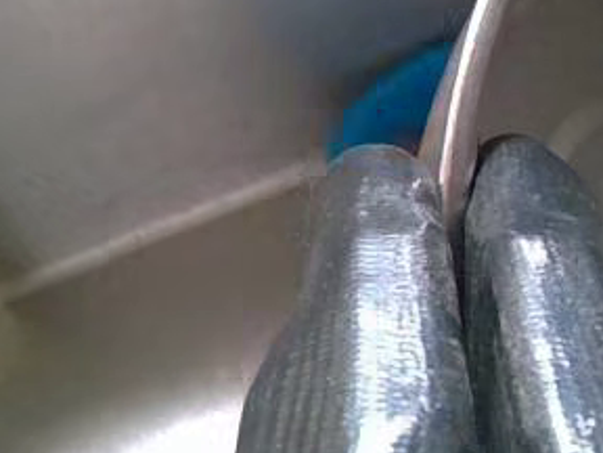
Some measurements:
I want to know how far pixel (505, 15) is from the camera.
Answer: 96 millimetres
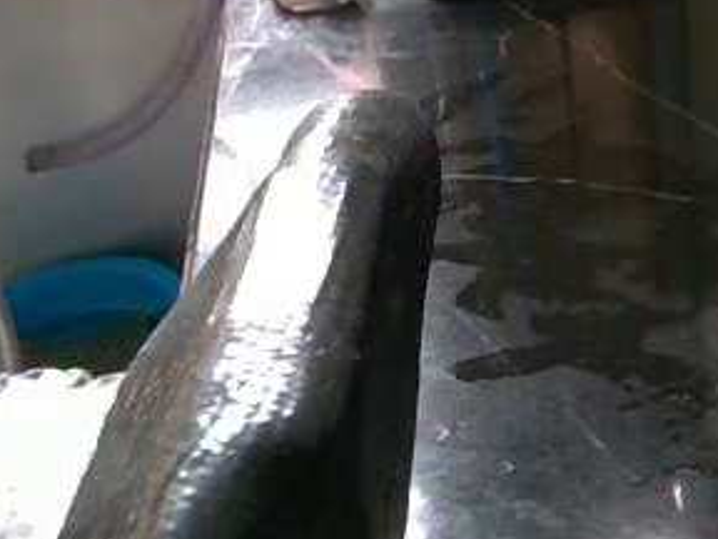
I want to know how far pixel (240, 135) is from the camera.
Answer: 294 millimetres
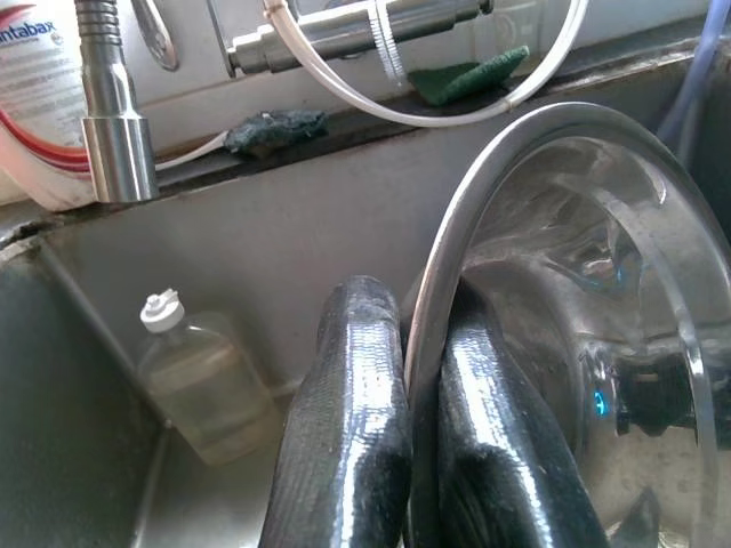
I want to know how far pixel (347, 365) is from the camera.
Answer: 63 millimetres
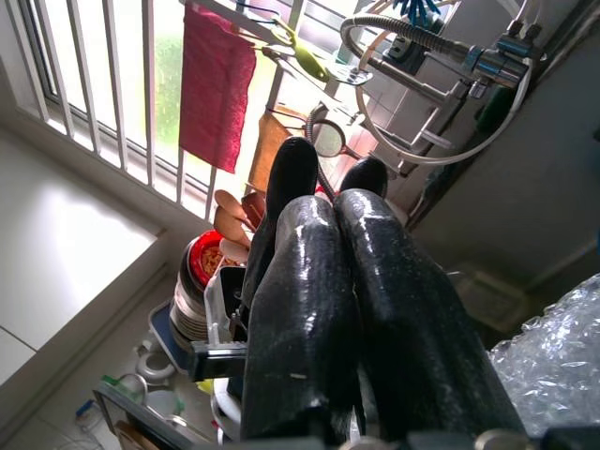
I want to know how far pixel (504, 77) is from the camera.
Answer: 315 millimetres
